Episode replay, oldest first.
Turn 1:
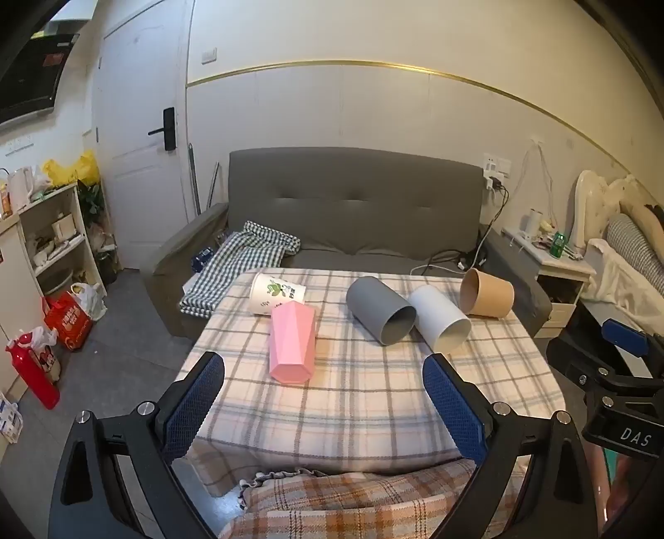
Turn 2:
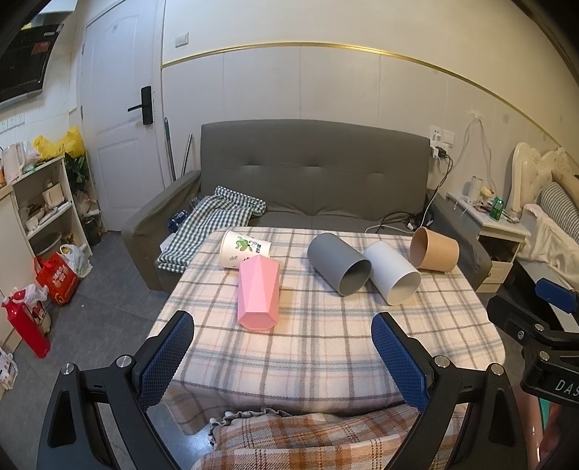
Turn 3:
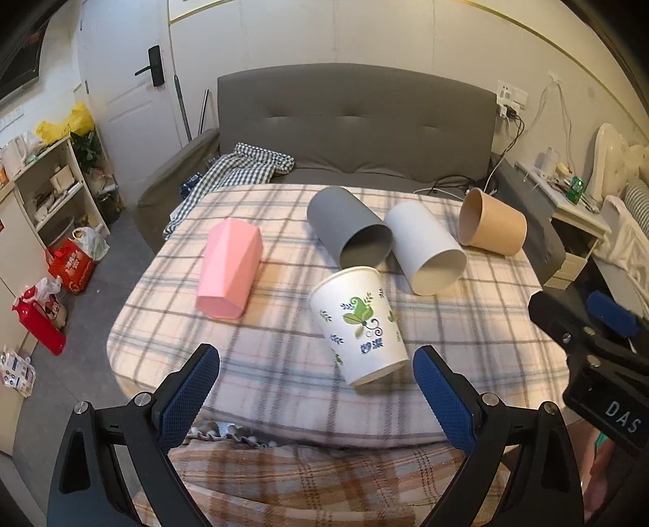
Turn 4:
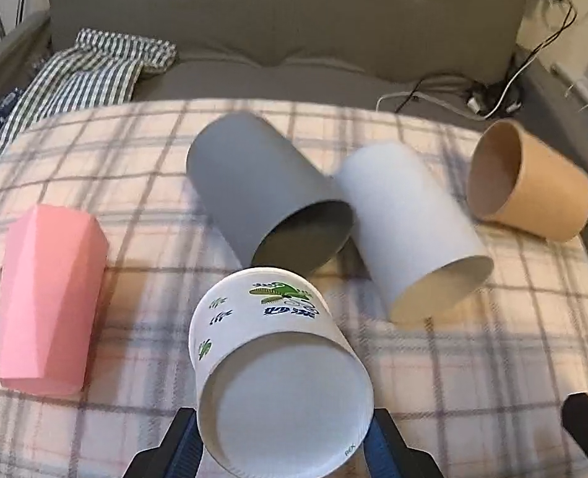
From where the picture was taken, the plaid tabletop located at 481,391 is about 19.9 cm away.
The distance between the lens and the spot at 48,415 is 16.4 cm.
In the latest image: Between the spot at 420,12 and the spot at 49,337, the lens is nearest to the spot at 49,337.
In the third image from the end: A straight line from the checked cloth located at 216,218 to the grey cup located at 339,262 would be 67.1 cm long.
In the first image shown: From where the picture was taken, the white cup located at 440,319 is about 31.9 cm away.
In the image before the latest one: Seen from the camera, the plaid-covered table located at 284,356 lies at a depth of 21.7 cm.
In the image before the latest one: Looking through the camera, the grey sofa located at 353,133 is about 81.1 cm away.
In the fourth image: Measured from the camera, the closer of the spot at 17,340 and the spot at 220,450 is the spot at 220,450.
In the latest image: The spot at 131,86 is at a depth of 66.7 cm.
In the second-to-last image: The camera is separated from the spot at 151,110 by 92.3 cm.
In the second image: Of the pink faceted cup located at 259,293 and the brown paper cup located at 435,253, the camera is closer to the pink faceted cup.
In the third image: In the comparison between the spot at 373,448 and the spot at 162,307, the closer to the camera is the spot at 373,448.
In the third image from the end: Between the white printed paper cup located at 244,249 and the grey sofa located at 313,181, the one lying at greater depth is the grey sofa.
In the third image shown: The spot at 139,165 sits 121.8 cm from the camera.
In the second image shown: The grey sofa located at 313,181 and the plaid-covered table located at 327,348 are 85.9 cm apart.
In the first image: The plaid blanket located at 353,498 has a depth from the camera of 16.4 cm.
